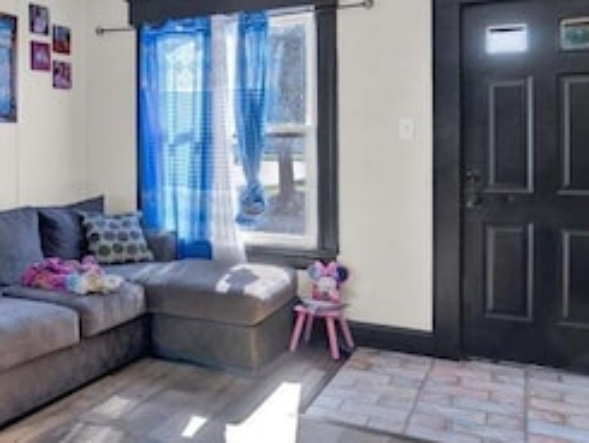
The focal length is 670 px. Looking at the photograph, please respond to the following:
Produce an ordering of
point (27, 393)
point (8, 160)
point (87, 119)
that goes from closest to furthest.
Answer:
point (27, 393) → point (8, 160) → point (87, 119)

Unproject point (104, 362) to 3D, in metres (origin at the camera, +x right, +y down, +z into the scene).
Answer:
(-1.02, 0.74, 3.48)

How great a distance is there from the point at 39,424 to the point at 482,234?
2682 millimetres

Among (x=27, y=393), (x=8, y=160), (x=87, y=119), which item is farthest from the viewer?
(x=87, y=119)

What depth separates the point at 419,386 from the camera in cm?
376

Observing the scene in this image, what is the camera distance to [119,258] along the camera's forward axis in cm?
421

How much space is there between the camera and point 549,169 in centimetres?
411

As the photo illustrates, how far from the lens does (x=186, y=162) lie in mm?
4571

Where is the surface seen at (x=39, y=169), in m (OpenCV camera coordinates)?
(-1.81, -0.36, 4.46)

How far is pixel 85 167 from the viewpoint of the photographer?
4.96 m

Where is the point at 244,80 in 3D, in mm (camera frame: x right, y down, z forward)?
(-353, -935, 4391)

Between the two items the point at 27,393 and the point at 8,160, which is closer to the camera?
the point at 27,393

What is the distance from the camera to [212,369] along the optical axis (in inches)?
148

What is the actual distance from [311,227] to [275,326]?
798mm

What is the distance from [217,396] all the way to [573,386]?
1.84 meters

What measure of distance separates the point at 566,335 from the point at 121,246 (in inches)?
101

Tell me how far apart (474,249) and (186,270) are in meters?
1.67

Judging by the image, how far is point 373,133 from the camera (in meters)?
4.31

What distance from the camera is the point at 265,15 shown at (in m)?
4.35

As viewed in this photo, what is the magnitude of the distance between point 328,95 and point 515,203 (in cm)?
122

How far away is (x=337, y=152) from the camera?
4.39m

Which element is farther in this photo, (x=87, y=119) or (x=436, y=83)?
(x=87, y=119)
